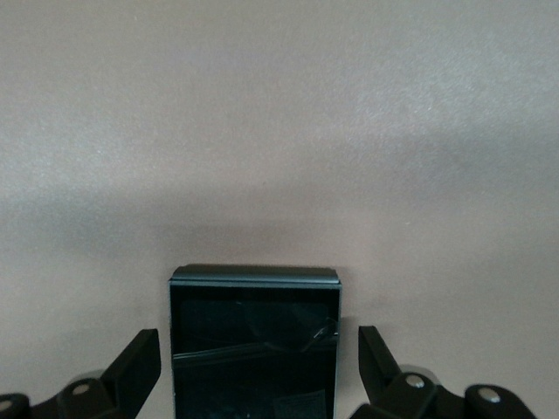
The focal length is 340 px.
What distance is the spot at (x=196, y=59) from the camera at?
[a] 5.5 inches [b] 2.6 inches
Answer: a
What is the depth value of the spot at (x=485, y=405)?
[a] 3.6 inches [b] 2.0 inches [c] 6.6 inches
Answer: a
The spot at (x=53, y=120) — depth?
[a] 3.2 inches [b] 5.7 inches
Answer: b
